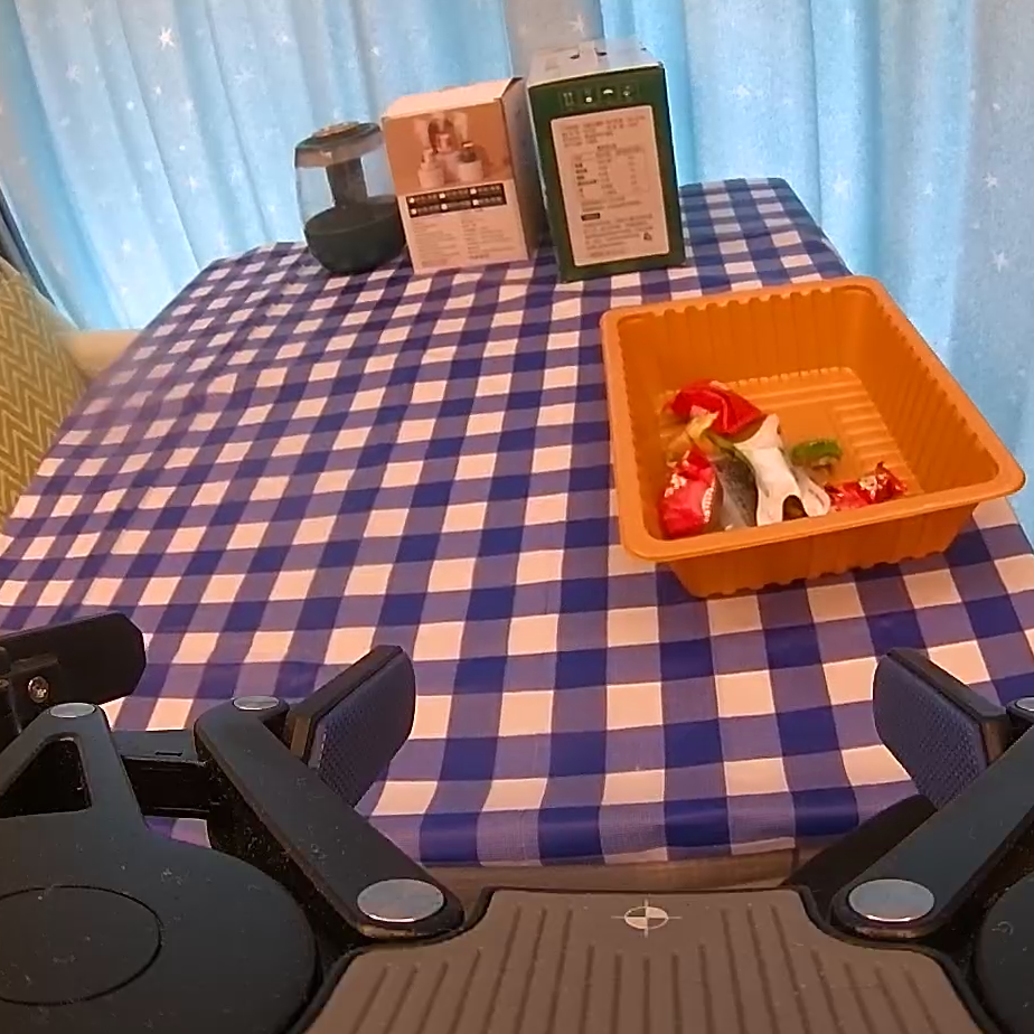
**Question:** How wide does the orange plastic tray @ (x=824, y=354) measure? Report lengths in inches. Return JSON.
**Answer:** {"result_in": 8.5}

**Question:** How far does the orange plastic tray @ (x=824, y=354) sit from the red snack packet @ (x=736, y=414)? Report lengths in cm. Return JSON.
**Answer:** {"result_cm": 10.6}

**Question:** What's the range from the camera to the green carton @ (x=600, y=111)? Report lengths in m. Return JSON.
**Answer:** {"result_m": 0.725}

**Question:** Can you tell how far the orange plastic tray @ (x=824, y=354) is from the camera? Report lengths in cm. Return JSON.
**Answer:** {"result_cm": 63.7}

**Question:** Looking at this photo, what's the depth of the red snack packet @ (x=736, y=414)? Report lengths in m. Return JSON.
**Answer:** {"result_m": 0.581}

